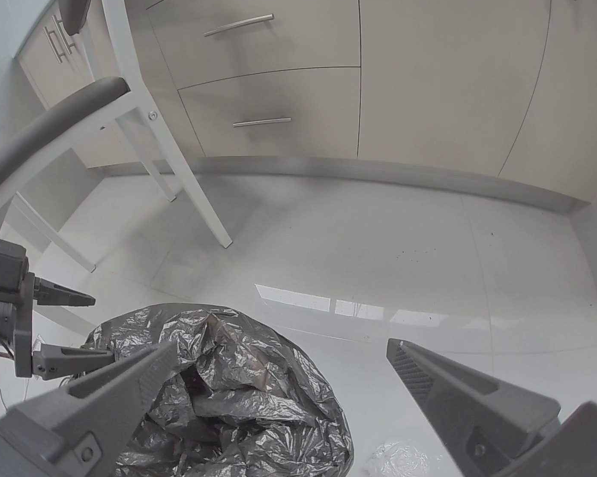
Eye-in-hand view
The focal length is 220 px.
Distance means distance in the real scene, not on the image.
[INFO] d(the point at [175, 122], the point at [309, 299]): 23.9 in
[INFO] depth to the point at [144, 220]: 25.9 in
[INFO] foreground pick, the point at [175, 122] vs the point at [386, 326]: The point at [386, 326]
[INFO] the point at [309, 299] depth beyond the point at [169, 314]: 10.4 in
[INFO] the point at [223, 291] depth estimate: 18.8 in
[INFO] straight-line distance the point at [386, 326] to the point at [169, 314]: 14.8 in
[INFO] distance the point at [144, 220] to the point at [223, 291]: 17.5 in
